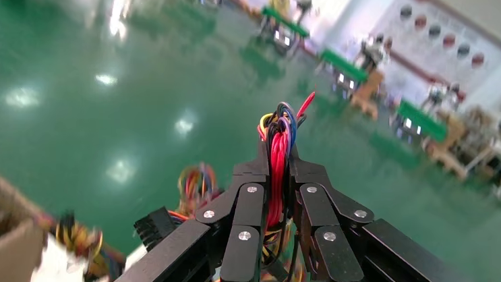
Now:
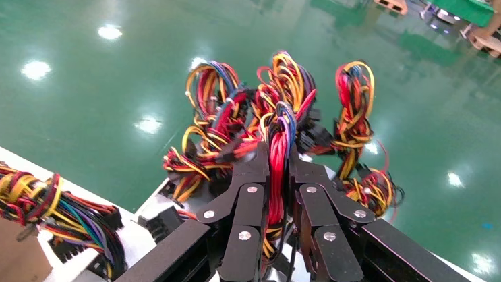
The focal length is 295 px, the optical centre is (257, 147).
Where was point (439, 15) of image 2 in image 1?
[404, 125]
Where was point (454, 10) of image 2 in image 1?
[417, 123]
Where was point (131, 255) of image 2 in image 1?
out of view
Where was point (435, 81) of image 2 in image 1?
[394, 181]
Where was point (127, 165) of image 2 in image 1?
[100, 212]
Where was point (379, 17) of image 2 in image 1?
[353, 116]
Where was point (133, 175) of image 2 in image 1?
[103, 223]
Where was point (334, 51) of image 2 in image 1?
[309, 140]
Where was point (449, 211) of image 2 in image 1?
out of view
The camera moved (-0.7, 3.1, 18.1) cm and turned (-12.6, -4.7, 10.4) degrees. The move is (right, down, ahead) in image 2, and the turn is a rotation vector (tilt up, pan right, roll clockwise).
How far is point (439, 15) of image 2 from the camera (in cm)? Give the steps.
Same point in image 1: (404, 125)
Lens distortion: small
Corrected for the turn = (404, 125) rotated by (12.6, 4.7, -10.4) degrees = (431, 23)
Disparity in x = 431 - 439 = -8 px, too small to triangulate
Depth ≈ 390.3 cm
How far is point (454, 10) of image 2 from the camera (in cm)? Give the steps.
Same point in image 1: (417, 123)
Lens distortion: small
Corrected for the turn = (417, 123) rotated by (12.6, 4.7, -10.4) degrees = (446, 18)
Disparity in x = 446 - 454 = -8 px, too small to triangulate
Depth ≈ 360.0 cm
